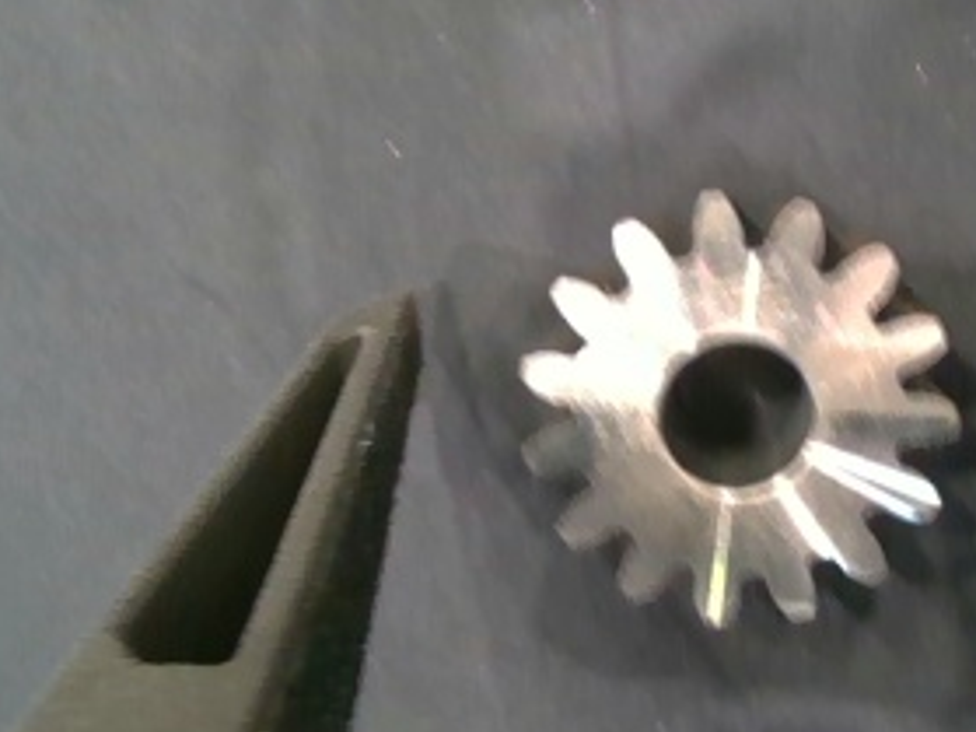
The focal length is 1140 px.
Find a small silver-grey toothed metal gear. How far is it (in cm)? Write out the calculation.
Location: (683, 460)
Opposite edges: (566, 416), (947, 399)
Size in the image = sqrt((947 - 566)^2 + (416 - 399)^2) = 381 px
True size: about 3.7 cm
Distance from the camera = focal length * true size / size in the image = 1140 * 3.7 / 381 = 11.1 cm
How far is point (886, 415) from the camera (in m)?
0.110
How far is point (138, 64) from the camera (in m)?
0.134
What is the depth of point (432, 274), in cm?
13.5
